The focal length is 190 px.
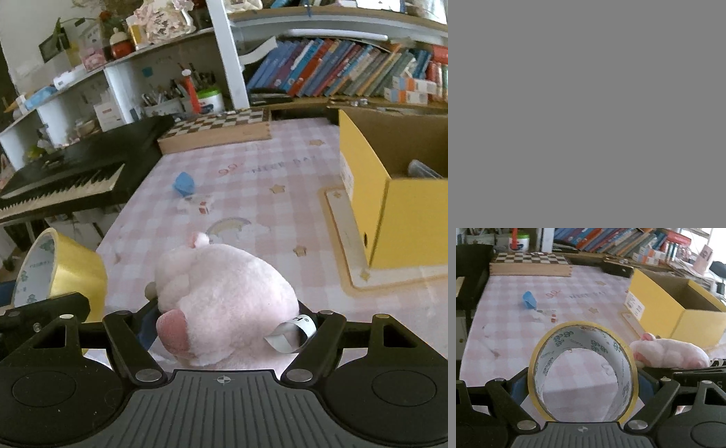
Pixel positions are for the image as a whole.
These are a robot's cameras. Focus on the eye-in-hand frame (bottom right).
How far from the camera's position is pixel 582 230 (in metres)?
0.756

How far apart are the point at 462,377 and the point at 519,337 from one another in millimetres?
142

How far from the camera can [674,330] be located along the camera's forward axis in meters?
0.368

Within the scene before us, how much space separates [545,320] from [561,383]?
0.174 meters

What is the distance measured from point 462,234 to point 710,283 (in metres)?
1.255

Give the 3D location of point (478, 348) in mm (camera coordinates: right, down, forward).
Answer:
(-208, 23, 307)

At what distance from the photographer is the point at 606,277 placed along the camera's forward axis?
0.710 m

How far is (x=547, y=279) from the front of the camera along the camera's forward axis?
593mm

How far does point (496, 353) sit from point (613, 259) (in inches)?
24.79

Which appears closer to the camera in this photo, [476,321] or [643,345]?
[643,345]

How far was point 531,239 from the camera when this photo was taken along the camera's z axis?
78.6 cm

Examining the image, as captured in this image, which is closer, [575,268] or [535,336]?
[535,336]

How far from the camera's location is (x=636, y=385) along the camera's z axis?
0.116 meters

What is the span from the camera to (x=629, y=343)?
1.354 ft

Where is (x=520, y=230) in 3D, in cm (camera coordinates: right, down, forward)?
(-33.3, -50.9, 75.3)

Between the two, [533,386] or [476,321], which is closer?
[533,386]

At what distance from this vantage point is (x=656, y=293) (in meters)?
0.415
